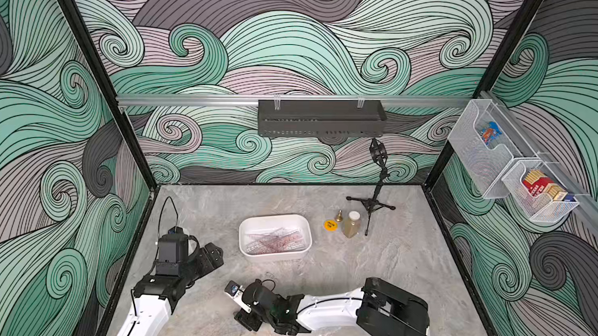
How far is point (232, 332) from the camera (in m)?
0.847
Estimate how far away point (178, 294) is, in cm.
58.5
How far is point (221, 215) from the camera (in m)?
1.140
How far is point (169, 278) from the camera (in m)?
0.585
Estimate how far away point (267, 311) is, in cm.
67.9
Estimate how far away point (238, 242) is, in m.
0.976
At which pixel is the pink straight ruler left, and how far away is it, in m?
(294, 241), 1.044 m
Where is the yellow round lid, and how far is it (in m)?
(329, 225), 1.100 m
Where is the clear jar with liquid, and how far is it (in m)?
(352, 223), 1.005 m
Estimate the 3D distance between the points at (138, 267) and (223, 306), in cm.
33.3
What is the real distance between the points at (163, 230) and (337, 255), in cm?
64.6
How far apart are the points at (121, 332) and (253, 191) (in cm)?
79.8
